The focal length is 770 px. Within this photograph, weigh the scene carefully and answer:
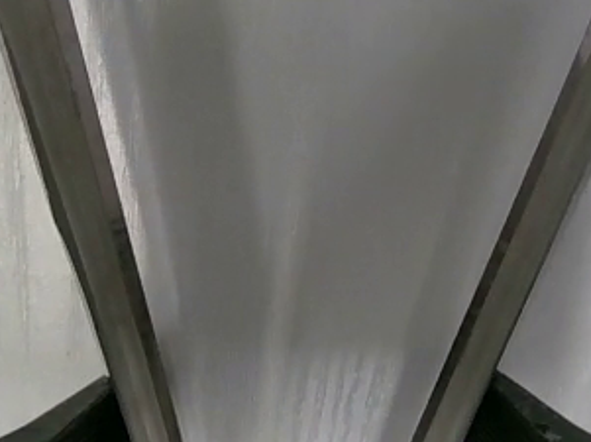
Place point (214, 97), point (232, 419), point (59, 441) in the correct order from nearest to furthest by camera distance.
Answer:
point (59, 441), point (214, 97), point (232, 419)

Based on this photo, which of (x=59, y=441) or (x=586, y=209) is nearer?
(x=59, y=441)

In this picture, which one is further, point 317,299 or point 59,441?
point 317,299

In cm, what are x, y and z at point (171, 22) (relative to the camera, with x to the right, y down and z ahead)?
(-1.9, -3.0, 11.9)

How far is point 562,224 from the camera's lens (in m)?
0.128

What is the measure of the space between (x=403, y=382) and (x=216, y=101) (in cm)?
6.2

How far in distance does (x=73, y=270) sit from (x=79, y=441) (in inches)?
1.44

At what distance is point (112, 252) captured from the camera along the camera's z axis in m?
0.134

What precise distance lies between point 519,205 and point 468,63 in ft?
0.083

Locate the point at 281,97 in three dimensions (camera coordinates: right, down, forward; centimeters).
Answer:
(-0.2, -1.9, 12.3)

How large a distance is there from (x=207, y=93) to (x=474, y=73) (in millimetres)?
42

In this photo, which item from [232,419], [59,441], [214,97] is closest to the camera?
[59,441]

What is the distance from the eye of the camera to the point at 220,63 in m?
0.121

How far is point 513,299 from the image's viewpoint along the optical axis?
0.437 feet

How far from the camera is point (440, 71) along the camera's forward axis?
121mm

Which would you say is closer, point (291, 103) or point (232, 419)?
point (291, 103)

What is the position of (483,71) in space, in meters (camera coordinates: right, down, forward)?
(0.029, -0.023, 0.120)

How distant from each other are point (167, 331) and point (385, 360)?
40 millimetres

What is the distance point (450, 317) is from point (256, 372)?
3.7 cm

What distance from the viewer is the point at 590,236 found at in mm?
128

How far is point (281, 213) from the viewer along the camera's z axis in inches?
5.14

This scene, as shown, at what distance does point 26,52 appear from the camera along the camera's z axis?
119mm

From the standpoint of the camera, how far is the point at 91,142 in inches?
4.97
